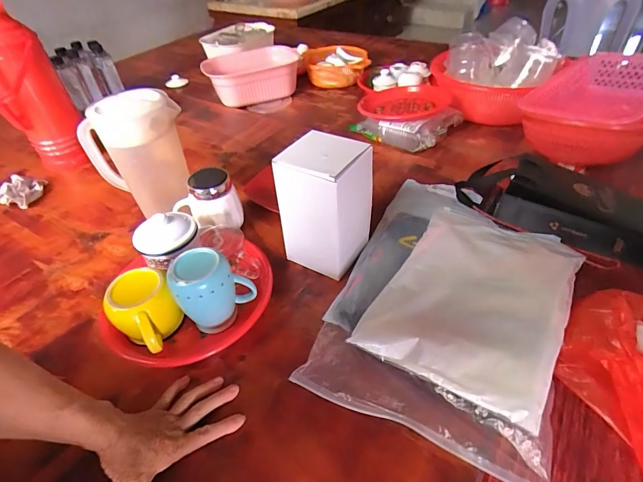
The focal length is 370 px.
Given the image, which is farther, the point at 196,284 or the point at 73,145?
the point at 73,145

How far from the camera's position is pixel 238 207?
67.1 cm

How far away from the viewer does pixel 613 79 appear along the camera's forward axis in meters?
0.883

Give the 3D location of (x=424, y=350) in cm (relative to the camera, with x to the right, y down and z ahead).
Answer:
(12.7, 13.4, 45.0)

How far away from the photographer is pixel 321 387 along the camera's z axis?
47.0 cm

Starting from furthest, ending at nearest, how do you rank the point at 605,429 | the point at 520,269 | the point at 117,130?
the point at 117,130 → the point at 520,269 → the point at 605,429

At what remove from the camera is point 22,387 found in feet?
1.005

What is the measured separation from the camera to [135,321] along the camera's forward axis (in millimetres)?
493

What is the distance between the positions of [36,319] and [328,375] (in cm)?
47.5

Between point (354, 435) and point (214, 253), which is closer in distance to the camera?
point (354, 435)

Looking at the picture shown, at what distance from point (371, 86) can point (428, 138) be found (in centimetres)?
44.0

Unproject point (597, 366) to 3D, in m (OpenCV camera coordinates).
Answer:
(0.333, 0.151, 0.444)

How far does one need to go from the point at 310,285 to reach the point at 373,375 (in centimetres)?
18.2

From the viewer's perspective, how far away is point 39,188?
840 mm

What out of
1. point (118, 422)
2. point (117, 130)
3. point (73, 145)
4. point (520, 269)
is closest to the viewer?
point (118, 422)

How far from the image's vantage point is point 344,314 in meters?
0.531

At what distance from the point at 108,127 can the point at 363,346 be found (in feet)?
1.749

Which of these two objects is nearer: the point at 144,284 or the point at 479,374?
the point at 479,374

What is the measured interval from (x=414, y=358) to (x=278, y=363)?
18.1cm

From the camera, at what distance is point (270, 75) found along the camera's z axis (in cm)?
110.5

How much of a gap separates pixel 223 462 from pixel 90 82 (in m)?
1.236

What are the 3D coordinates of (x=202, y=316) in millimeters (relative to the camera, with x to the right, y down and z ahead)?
(-162, 103, 501)

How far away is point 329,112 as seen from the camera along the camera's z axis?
1.144m
